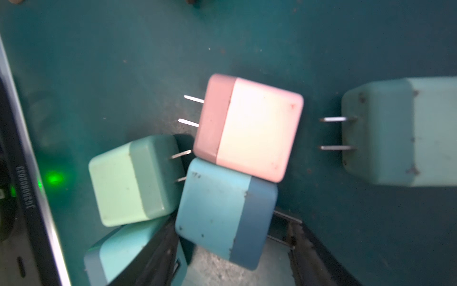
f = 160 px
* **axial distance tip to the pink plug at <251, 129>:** 0.007 meters
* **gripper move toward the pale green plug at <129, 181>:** 0.060 meters left, 0.027 meters up and 0.007 meters forward
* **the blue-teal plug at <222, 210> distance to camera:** 0.075 meters
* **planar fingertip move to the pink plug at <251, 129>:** 0.006 meters right and 0.057 meters up
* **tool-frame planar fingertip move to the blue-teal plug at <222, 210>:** 0.008 meters left and 0.025 meters up
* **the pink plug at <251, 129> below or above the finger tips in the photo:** above
